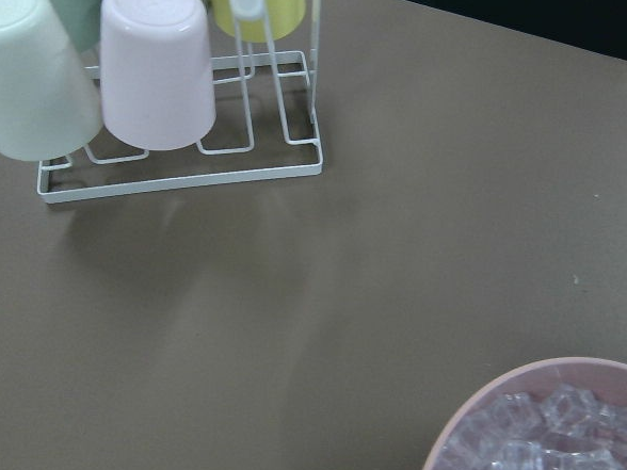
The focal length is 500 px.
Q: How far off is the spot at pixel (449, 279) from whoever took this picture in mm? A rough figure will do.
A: 388 mm
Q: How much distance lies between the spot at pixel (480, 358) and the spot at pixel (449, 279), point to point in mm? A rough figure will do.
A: 64 mm
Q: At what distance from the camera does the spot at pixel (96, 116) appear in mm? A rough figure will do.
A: 332 mm
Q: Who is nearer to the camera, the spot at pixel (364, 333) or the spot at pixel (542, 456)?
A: the spot at pixel (542, 456)
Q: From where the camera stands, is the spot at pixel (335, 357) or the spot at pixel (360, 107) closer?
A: the spot at pixel (335, 357)
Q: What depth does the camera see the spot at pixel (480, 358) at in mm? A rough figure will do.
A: 361 mm
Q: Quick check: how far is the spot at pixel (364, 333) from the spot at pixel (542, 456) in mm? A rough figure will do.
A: 138 mm
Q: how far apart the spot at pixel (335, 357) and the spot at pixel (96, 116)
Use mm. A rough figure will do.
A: 233 mm
